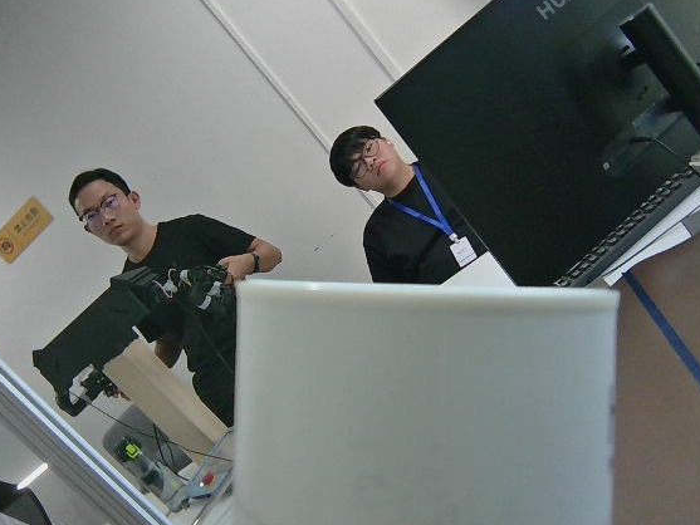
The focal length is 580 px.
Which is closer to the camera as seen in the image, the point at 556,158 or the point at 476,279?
the point at 556,158

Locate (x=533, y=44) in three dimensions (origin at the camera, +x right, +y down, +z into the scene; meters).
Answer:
(0.217, -0.258, 0.682)

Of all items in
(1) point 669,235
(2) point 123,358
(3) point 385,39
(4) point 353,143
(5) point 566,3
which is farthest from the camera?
(3) point 385,39

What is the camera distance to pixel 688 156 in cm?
74.4

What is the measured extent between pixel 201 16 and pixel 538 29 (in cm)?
221.9

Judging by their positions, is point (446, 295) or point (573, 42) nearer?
point (446, 295)

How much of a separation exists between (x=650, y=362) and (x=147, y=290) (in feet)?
4.278

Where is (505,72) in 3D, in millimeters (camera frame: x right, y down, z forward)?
(184, -225, 681)

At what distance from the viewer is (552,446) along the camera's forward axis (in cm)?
10.2

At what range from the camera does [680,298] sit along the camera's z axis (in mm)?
582

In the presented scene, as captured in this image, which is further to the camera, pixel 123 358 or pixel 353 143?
pixel 353 143

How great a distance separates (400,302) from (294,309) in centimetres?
2.0

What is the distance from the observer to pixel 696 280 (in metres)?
0.585

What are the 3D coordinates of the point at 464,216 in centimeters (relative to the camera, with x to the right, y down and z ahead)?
(13.9, -5.6, 70.5)

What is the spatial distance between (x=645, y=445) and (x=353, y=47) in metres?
2.314

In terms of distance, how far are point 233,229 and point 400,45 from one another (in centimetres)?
112.3

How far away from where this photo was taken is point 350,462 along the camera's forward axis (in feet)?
0.322

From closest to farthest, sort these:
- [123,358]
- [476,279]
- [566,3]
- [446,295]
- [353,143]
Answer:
[446,295], [566,3], [476,279], [123,358], [353,143]

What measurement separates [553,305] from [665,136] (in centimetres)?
74.8

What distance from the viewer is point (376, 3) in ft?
7.983

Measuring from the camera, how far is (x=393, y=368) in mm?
96

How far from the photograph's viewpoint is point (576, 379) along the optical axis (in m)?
0.104

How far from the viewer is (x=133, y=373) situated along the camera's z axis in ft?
5.274
